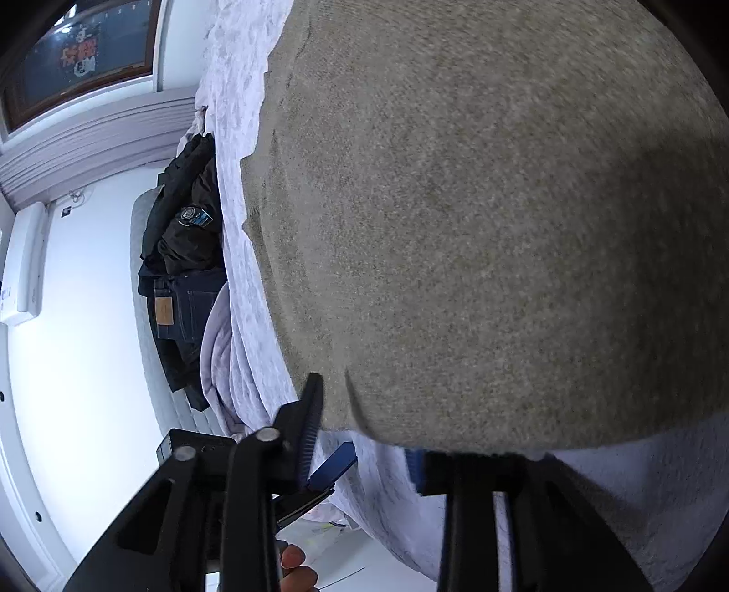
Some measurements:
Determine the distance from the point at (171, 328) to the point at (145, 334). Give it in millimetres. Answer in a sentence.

That's roughly 586 mm.

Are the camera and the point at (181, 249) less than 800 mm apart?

Yep.

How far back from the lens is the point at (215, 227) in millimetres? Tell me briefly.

Depth: 625 mm.

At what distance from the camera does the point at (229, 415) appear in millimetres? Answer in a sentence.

I'd estimate 798 mm.

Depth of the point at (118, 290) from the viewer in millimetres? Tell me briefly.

Estimated at 1197 mm.

